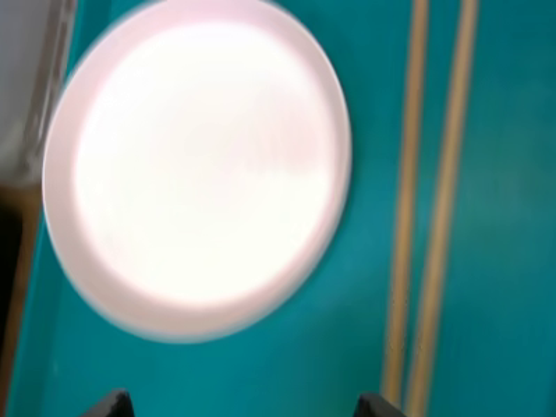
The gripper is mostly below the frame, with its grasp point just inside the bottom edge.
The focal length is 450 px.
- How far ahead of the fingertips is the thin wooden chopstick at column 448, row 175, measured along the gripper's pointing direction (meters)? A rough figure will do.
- ~0.14 m
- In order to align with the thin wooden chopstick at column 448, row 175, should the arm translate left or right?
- Right
